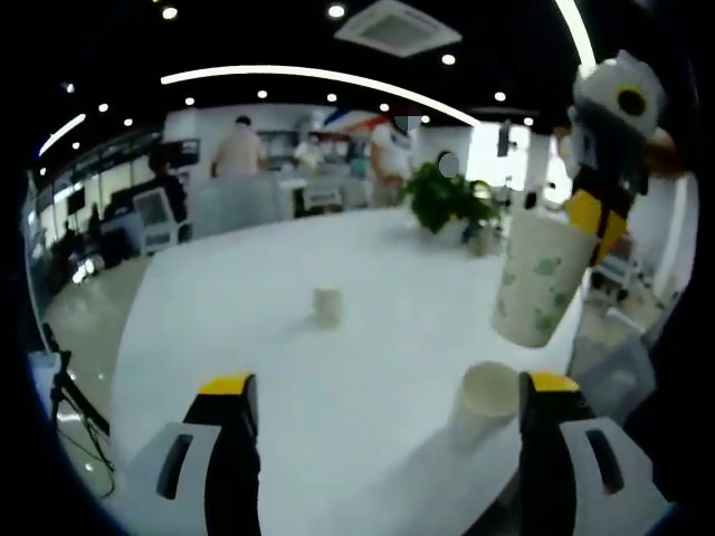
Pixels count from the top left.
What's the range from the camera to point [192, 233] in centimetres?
Approx. 82.8 centimeters.
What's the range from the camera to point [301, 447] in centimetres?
Approx. 21.5 centimeters.
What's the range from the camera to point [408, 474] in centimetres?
Approx. 19.4 centimeters.
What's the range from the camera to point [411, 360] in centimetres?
Approx. 36.4 centimeters.
